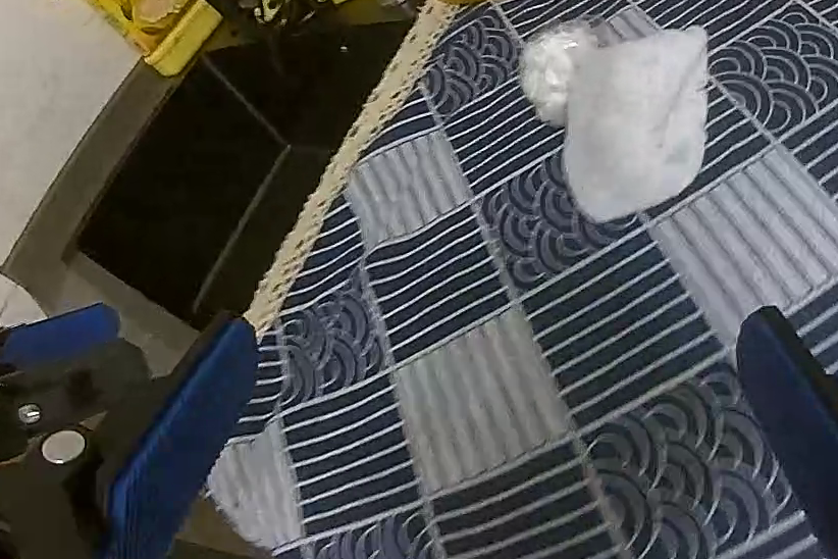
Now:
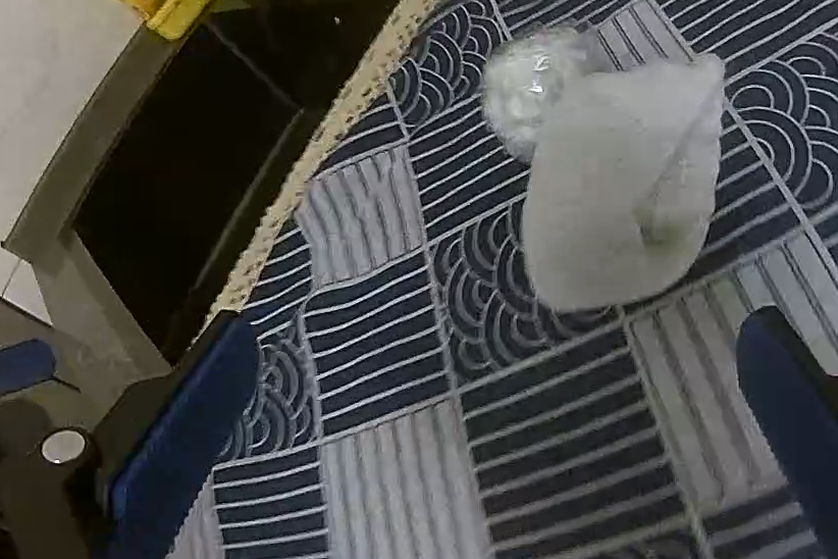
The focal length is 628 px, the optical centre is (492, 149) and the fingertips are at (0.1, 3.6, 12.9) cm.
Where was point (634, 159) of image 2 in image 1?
[647, 102]
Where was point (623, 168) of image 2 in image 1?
[639, 110]
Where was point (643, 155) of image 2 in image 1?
[654, 99]
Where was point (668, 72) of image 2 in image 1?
[667, 39]
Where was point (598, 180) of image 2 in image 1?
[621, 120]
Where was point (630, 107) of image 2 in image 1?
[645, 62]
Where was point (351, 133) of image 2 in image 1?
[387, 125]
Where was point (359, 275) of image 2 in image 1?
[412, 232]
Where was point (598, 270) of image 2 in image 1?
[630, 180]
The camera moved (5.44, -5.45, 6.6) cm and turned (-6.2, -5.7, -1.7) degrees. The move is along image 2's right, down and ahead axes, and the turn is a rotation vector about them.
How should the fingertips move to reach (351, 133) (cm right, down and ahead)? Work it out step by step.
Same point in image 1: (387, 125)
Lens distortion: small
Without the rotation = (387, 125) rotated by (6.2, 5.7, 1.7) degrees = (451, 55)
Parallax in x = 451 − 351 = 100 px
Pixels from centre = 451 − 492 = -41 px
Depth = (focal length × move right − pixels from centre × move ahead) / parallax = (628 × 5.44 − (-41) × 6.6) / 100 = (3416.32 − (-270.6)) / 100 = 3686.92 / 100 = 36.9 cm
Right of the camera ≈ -8.5 cm
Down from the camera ≈ -1.0 cm
From the fingertips = (right, down, depth) − fingertips = (-8.5, -1.0, 36.9) − (0.1, 3.6, 12.9) = (-8.6, -4.6, 24.0) cm
Would the fingertips close on that exact spot? no
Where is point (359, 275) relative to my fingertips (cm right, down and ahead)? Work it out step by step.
Same point in image 1: (412, 232)
Lens distortion: small
Without the rotation = (412, 232) rotated by (6.2, 5.7, 1.7) degrees = (474, 162)
Parallax in x = 474 − 359 = 115 px
Pixels from centre = 474 − 492 = -18 px
Depth = (focal length × move right − pixels from centre × move ahead) / parallax = (628 × 5.44 − (-18) × 6.6) / 115 = (3416.32 − (-118.8)) / 115 = 3535.12 / 115 = 30.7 cm
Right of the camera ≈ -6.7 cm
Down from the camera ≈ 6.4 cm
From the fingertips = (right, down, depth) − fingertips = (-6.7, 6.4, 30.7) − (0.1, 3.6, 12.9) = (-6.8, 2.8, 17.8) cm
Would the fingertips close on that exact spot? no
